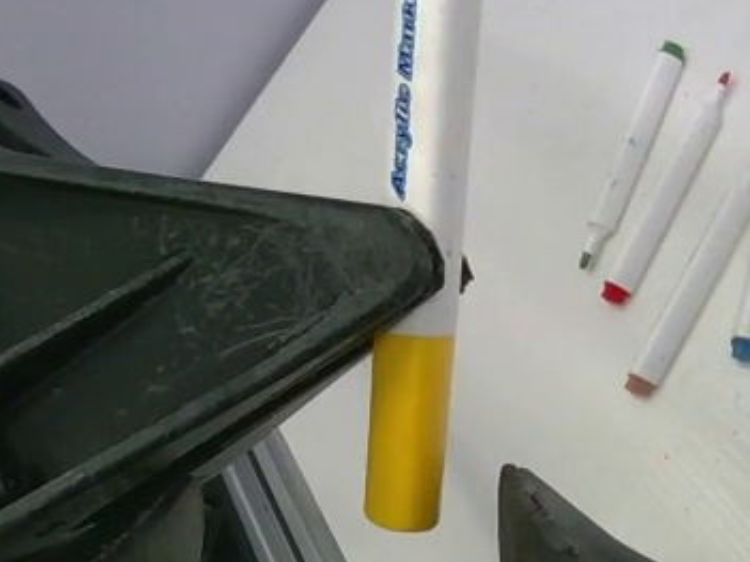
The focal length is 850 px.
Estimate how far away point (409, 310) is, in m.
0.120
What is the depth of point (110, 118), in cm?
64.3
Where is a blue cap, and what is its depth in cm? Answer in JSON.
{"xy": [746, 351], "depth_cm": 32.2}
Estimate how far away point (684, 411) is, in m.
0.338
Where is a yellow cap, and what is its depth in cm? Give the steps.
Pixel: (409, 400)
Edge pixels: (400, 531), (415, 337)
Span in the image = sqrt((415 - 400)**2 + (531 - 337)**2) = 195 px
True span ~ 2.9 cm
Distance from the camera = focal length * true span / span in the image = 850 * 2.9 / 195 = 12.6 cm
